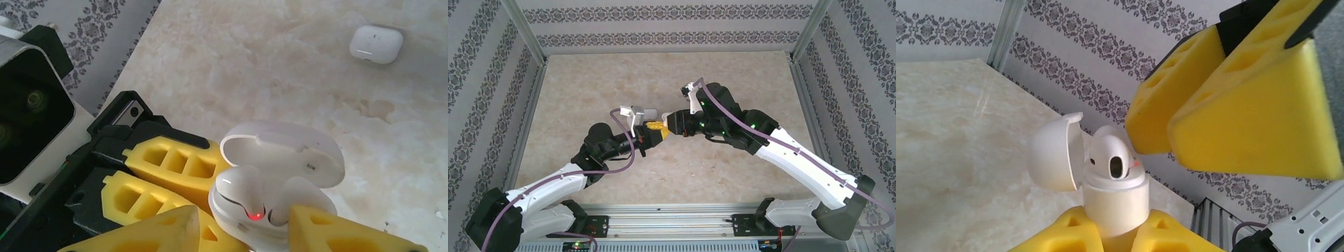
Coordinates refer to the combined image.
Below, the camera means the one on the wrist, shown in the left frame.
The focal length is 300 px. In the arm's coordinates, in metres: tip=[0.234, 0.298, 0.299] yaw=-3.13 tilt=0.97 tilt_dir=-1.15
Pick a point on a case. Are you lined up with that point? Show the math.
Case: pixel (265, 230)
Spot straight below the gripper: (253, 220)
Error right in the picture: about 0.002 m
Error up in the picture: about -0.003 m
Picture right, in the arm's axes = (cos(yaw), sin(yaw)) = (cos(-3.13), sin(-3.13)) = (-1.000, -0.012)
Picture up, in the arm's axes = (-sin(yaw), cos(yaw)) = (0.012, -1.000)
Move = error right * picture right + error up * picture up = 0.002 * (-1.000, -0.012) + (-0.003) * (0.012, -1.000) = (-0.002, 0.003) m
Goal = tip + move = (0.234, 0.298) + (-0.002, 0.003) = (0.232, 0.301) m
Distance to move = sqrt((-0.002)^2 + 0.003^2) = 0.004 m
Lined up (within 0.02 m)? 0.004 < 0.02, so yes
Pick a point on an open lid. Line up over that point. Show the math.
Open lid: pixel (283, 149)
Spot straight below the gripper: (253, 220)
Error right in the picture: about 0.012 m
Error up in the picture: about 0.023 m
Picture right, in the arm's axes = (cos(yaw), sin(yaw)) = (cos(-3.13), sin(-3.13)) = (-1.000, -0.012)
Picture up, in the arm's axes = (-sin(yaw), cos(yaw)) = (0.012, -1.000)
Move = error right * picture right + error up * picture up = 0.012 * (-1.000, -0.012) + 0.023 * (0.012, -1.000) = (-0.012, -0.023) m
Goal = tip + move = (0.234, 0.298) + (-0.012, -0.023) = (0.222, 0.275) m
Distance to move = sqrt((-0.012)^2 + (-0.023)^2) = 0.026 m
Lined up before moving (within 0.02 m)? 0.026 >= 0.02, so no
